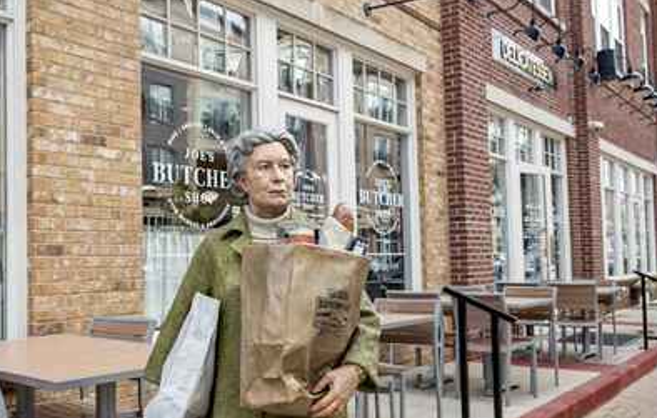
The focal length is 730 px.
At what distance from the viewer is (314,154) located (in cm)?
687

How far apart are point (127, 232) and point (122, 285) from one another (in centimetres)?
34

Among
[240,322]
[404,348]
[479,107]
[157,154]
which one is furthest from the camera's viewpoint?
[479,107]

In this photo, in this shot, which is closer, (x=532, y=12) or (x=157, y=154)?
(x=157, y=154)

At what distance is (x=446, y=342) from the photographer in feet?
26.9

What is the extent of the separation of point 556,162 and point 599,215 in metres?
1.55

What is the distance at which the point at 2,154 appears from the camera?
4.04 metres

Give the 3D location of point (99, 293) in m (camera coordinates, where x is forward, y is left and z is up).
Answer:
(4.38, 1.41, -0.52)

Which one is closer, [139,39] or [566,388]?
[139,39]

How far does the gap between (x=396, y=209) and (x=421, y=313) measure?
8.73 feet

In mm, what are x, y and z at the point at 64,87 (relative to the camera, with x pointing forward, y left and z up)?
(4253, 1570, 724)

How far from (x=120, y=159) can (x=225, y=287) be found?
2863 millimetres

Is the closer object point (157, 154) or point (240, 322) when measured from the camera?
point (240, 322)

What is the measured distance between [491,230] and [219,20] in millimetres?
4875

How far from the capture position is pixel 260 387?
1.71m

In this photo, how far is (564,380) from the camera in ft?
23.3

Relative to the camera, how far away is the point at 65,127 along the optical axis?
4.25 metres

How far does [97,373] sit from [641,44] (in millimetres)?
17926

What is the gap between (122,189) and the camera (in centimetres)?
459

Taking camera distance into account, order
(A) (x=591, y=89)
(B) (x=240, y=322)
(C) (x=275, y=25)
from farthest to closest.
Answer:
1. (A) (x=591, y=89)
2. (C) (x=275, y=25)
3. (B) (x=240, y=322)

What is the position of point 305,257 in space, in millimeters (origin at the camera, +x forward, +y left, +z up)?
(1728, 54, -115)

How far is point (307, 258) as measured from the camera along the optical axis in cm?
173

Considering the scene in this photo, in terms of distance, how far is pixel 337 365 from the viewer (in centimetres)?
189
